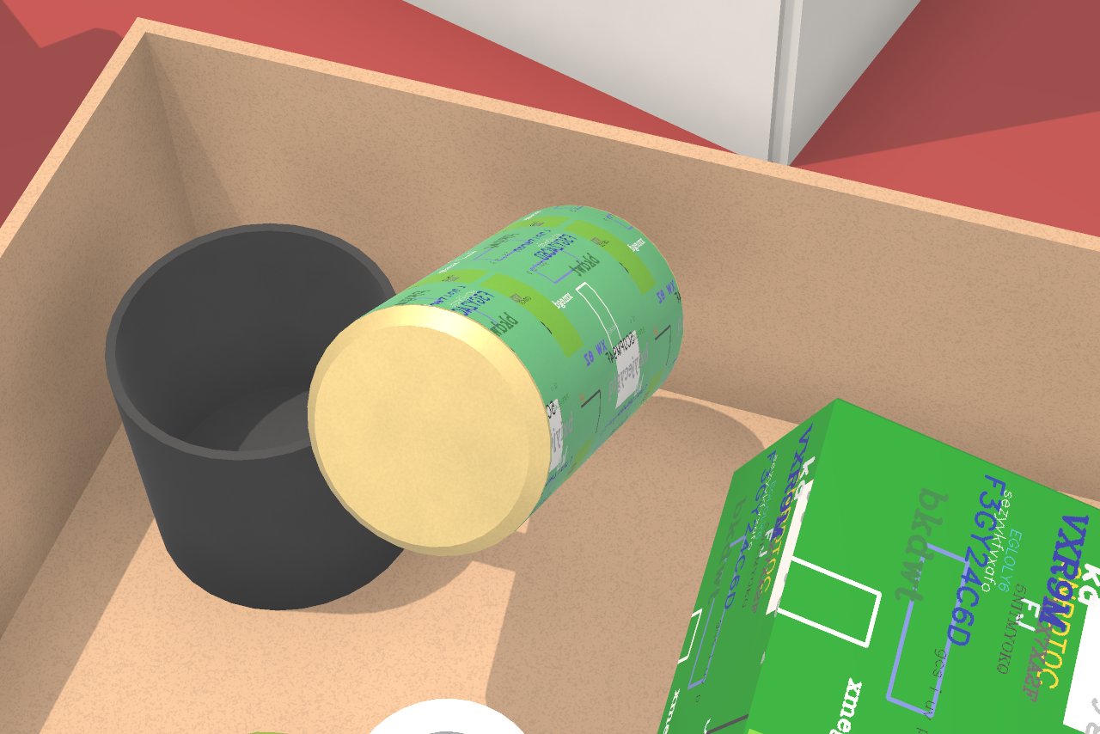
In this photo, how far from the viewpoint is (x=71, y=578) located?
65.5 centimetres

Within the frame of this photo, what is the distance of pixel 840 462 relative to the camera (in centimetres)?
49.8

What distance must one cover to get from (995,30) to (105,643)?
40.7cm

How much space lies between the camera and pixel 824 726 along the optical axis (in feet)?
1.558

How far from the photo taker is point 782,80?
0.722 meters

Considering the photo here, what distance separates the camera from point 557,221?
58.7 cm

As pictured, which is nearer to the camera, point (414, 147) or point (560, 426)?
point (560, 426)

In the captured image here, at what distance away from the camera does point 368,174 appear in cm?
65.3

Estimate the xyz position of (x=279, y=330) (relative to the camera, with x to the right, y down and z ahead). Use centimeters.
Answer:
(-8.8, -1.2, 66.8)

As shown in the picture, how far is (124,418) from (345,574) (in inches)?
3.44

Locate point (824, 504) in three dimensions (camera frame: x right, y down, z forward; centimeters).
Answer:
(6.6, 3.3, 49.3)

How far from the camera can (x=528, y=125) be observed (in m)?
0.610

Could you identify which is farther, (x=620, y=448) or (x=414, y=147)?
(x=620, y=448)

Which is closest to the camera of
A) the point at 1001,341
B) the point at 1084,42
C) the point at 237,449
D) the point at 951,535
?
the point at 951,535

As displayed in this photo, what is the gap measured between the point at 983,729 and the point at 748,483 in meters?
0.095

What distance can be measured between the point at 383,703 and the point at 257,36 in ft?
0.979

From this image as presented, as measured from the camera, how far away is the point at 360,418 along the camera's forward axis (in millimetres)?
515
